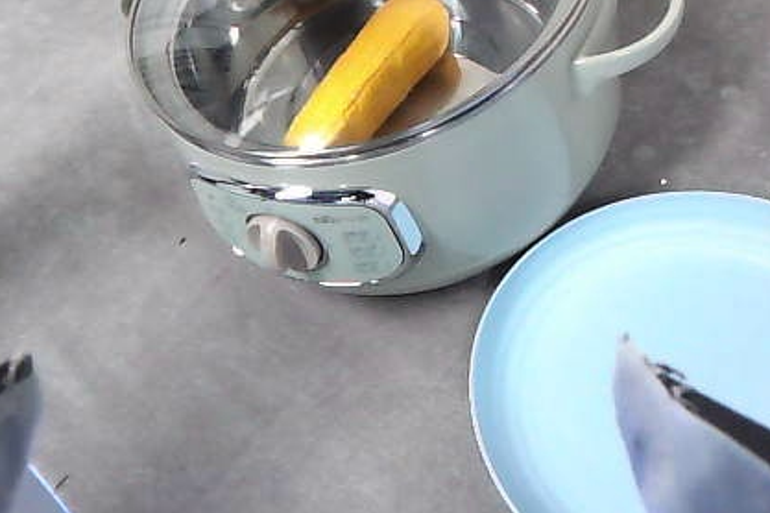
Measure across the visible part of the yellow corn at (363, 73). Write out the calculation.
Actual size ≈ 4.2 cm
Edge pixels: (341, 53), (398, 106)
Apparent size = sqrt((398 - 341)^2 + (106 - 53)^2) = 78 px
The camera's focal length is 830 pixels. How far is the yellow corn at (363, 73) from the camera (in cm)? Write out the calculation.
Distance from the camera = focal length * actual size / apparent size = 830 * 4.2 / 78 = 44.7 cm
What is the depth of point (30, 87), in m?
0.679
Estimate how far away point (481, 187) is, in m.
0.383
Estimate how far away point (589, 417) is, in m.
0.396
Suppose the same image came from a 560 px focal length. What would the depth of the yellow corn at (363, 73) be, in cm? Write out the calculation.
Distance from the camera = focal length * actual size / apparent size = 560 * 4.2 / 78 = 30.2 cm
